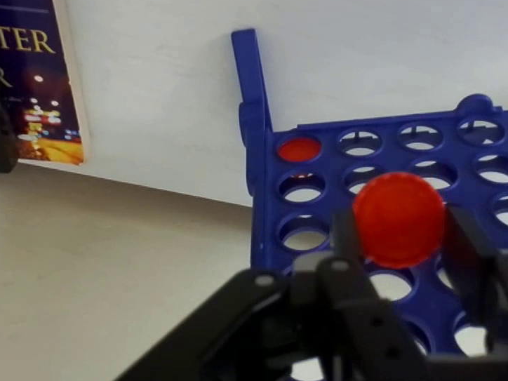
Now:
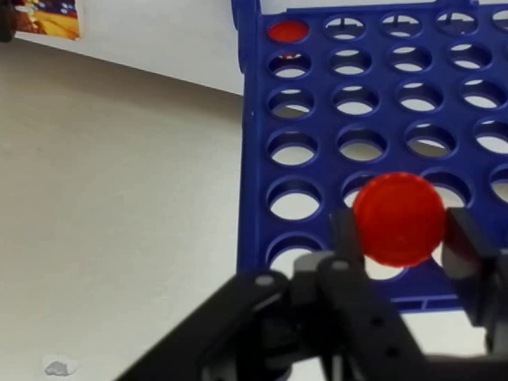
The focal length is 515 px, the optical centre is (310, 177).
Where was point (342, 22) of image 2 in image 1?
[357, 135]
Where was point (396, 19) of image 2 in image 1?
[414, 129]
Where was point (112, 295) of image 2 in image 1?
out of view
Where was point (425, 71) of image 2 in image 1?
[452, 187]
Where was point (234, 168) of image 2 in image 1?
hidden
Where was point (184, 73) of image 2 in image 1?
[194, 190]
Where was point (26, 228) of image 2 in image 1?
[17, 373]
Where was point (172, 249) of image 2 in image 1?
out of view
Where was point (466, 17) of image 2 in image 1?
[491, 125]
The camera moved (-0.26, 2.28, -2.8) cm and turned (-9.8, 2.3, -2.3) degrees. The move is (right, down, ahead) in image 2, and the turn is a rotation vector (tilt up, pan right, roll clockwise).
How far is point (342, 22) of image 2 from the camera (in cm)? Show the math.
Same point in image 1: (357, 135)
Lens distortion: small
Without the rotation = (357, 135) rotated by (9.8, -2.3, 2.3) degrees = (341, 46)
Disparity in y = 46 - 22 = 24 px
Pixels from centre = 46 - 177 = -131 px
Depth = (focal length * move down - pixels from centre * move ahead) / disparity = (515 * 2.28 - (-131) * (-2.8)) / 24 = (1174.2 - 366.8) / 24 = 807.4 / 24 = 33.6 cm
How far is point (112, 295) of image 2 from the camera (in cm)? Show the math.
Same point in image 1: out of view, so can't triangulate
Depth by eye ≈ 34.9 cm
